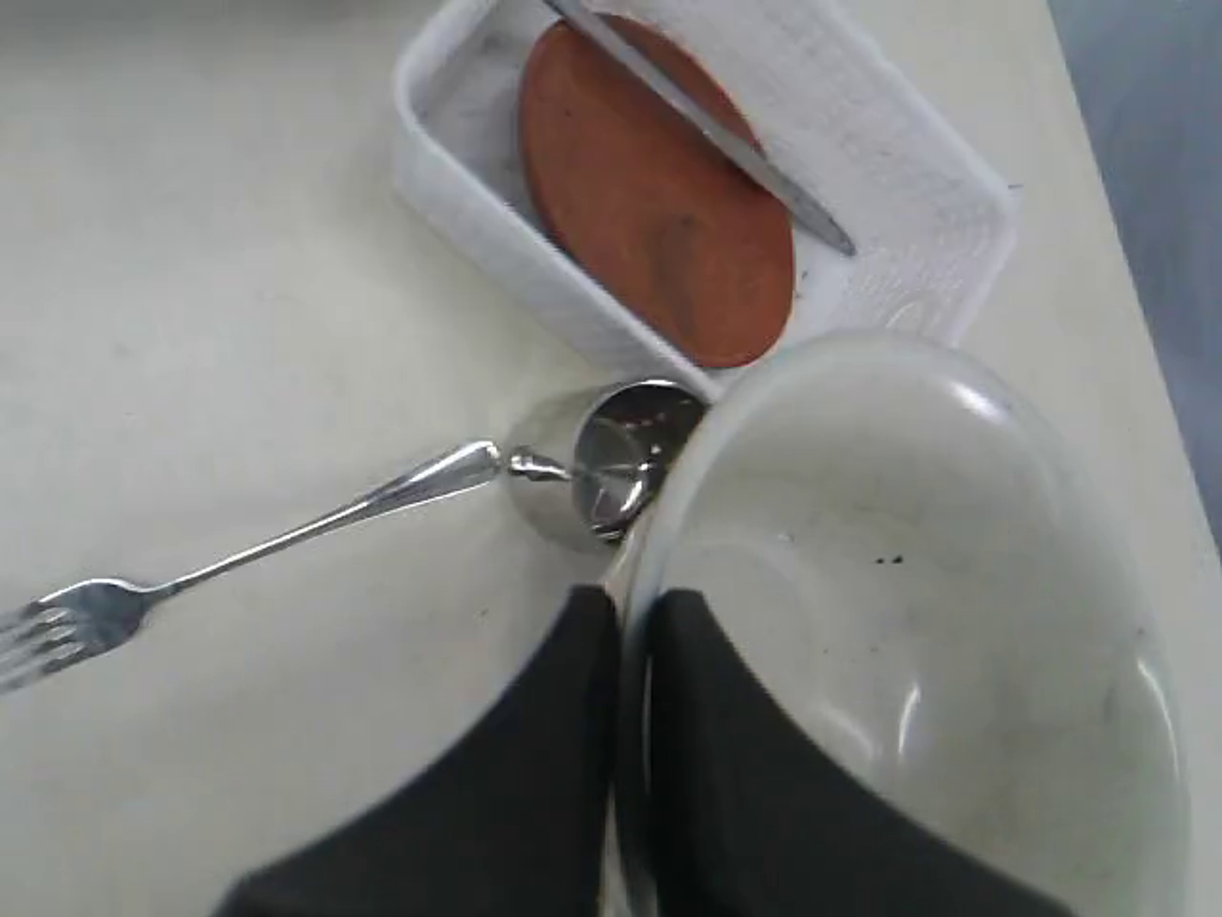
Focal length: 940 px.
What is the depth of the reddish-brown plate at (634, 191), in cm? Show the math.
Physical size ≈ 14.1 cm
Opposite edges: (520, 96), (784, 325)
Size in the image = sqrt((784 - 520)^2 + (325 - 96)^2) = 349 px
Distance = focal length * physical size / size in the image = 940 * 14.1 / 349 = 38.0 cm
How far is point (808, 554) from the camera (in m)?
0.19
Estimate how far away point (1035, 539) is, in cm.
17.4
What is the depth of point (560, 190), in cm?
33.9
